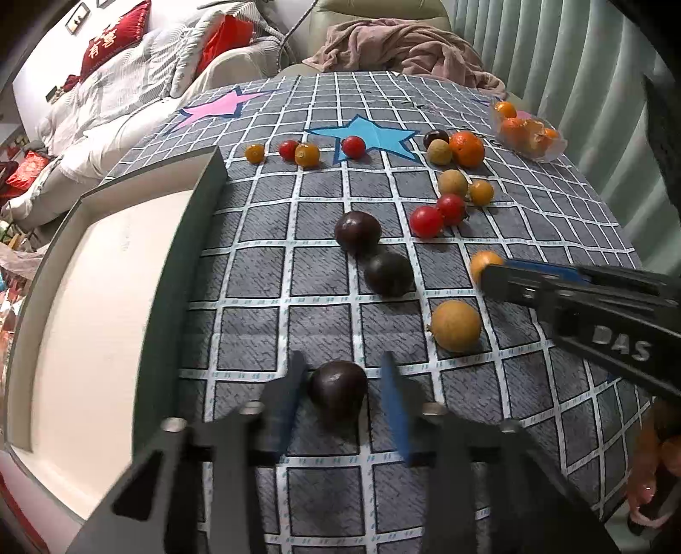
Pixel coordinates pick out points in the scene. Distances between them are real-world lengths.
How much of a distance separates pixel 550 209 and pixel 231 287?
302mm

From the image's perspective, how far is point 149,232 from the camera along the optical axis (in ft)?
0.573

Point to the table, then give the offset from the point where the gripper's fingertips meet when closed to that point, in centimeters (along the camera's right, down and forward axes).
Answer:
(256, 264), offset (-5.5, -5.1, 2.8)

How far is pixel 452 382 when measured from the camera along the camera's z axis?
121 millimetres

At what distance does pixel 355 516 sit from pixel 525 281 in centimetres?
13.5

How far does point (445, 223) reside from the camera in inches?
6.83

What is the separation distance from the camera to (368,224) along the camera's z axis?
0.152 metres

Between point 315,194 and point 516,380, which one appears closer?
point 516,380

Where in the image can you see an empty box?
(204, 205)

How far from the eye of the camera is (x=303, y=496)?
92 millimetres

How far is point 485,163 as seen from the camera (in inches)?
9.14

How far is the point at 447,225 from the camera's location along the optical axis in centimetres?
18.0

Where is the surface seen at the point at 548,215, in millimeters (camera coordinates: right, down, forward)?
(205, -75, 196)

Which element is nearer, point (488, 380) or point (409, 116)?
point (488, 380)

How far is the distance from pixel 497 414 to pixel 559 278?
0.249ft

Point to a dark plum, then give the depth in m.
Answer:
(339,390), 0.101 m

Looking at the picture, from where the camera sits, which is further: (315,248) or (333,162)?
(333,162)

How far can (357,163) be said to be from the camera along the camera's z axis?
22.2 cm

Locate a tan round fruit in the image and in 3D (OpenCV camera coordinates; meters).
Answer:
[456, 326], at (0.054, 0.017, 0.116)

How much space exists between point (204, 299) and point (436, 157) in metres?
0.229

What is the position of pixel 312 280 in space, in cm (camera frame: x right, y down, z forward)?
(-1.8, -0.7, 15.4)
